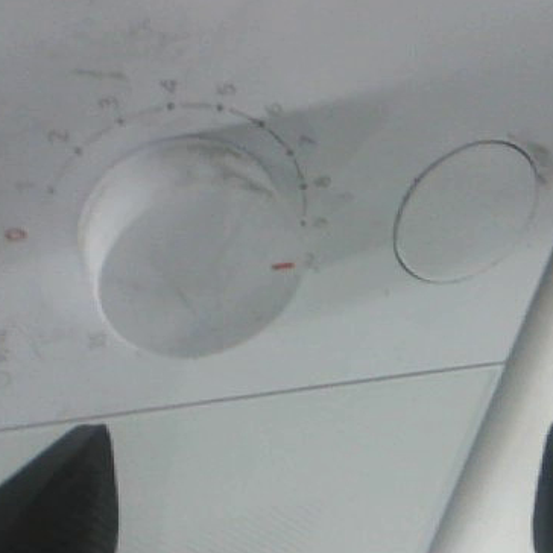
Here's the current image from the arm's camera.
the round recessed button at pixel (467, 208) horizontal side vs hand	Right.
jaw tips to the round recessed button at pixel (467, 208) forward along the gripper's axis	0.056 metres.
